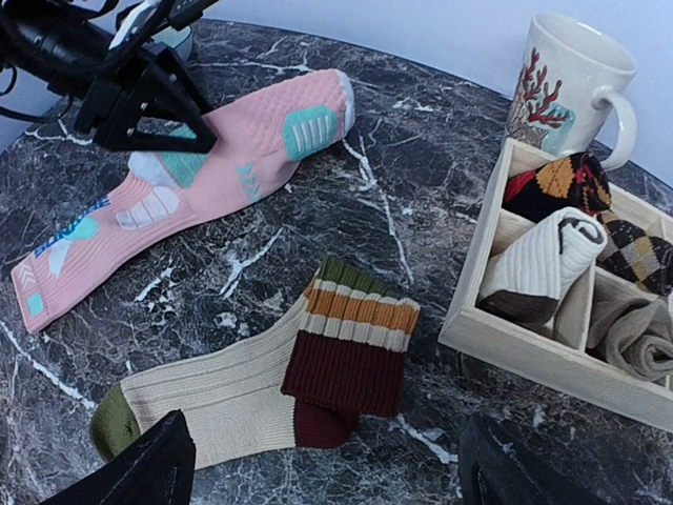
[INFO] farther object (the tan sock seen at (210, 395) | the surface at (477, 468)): tan sock seen at (210, 395)
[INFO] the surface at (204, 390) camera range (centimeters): 20.9
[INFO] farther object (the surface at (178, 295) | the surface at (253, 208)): surface at (253, 208)
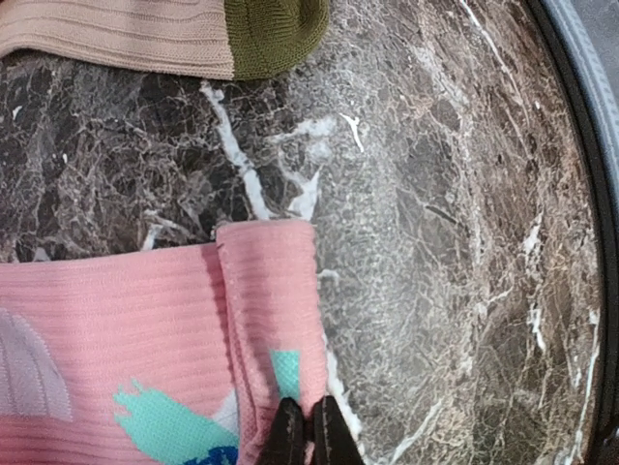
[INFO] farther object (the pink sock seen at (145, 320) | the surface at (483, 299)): surface at (483, 299)
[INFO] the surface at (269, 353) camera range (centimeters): 8.8
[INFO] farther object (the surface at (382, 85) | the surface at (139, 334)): surface at (382, 85)
